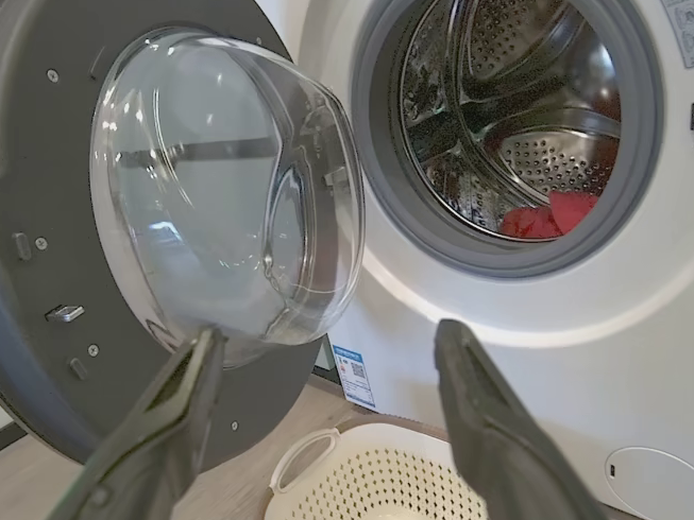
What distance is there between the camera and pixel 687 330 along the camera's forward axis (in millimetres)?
470

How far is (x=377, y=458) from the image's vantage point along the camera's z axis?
0.685 m

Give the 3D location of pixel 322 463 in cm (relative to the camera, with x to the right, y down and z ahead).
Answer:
(-3.0, 25.5, 65.1)

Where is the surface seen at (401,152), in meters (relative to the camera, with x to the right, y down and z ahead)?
(0.071, -0.139, 0.669)

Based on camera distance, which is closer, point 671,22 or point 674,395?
point 671,22

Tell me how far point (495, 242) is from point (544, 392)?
0.598 ft

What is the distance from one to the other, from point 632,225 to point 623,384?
171mm

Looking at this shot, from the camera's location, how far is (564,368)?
0.577m

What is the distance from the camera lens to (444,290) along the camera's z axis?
0.665 meters

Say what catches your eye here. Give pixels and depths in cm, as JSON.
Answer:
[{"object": "soft red clothes", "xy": [542, 219], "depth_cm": 70.5}]

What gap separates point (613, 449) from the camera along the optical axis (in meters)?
0.583

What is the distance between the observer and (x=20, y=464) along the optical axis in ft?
3.210

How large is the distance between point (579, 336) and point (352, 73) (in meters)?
0.383

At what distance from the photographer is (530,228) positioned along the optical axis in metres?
0.706

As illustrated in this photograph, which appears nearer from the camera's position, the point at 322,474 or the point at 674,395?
the point at 674,395

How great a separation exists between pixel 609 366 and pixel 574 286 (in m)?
0.088

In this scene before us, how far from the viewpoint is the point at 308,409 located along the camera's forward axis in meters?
0.954

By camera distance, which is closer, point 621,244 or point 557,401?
point 621,244
